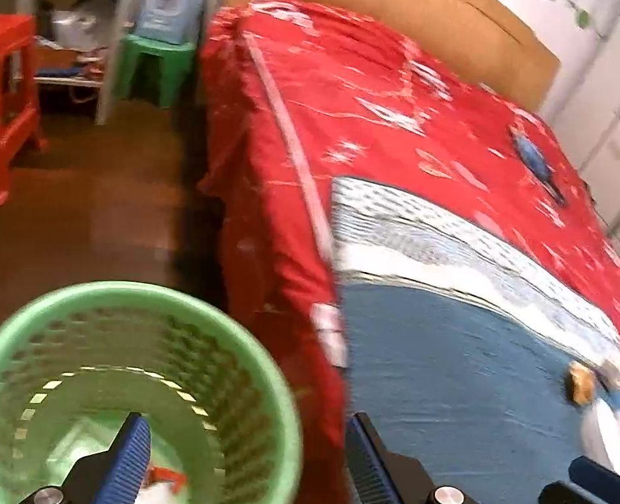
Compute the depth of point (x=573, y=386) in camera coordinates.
36.6 centimeters
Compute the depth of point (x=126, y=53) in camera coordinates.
129.7 centimeters
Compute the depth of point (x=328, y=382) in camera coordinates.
29.8 centimeters
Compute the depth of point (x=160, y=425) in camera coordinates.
44.5 centimeters
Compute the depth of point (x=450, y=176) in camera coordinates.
63.6 centimeters
